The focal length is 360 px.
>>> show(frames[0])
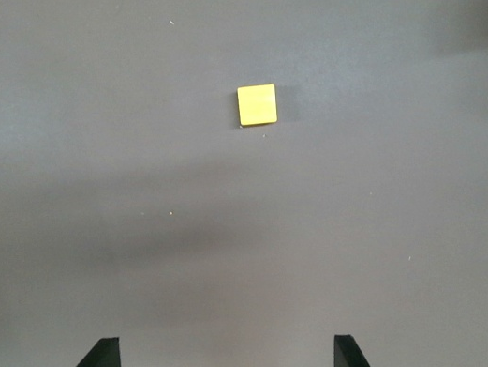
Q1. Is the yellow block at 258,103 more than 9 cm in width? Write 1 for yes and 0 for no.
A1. 0

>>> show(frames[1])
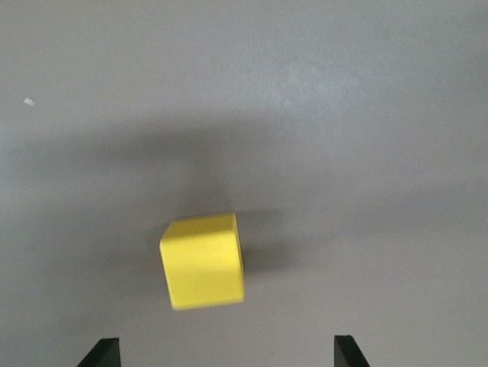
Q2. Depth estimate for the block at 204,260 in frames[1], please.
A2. 23.6 cm

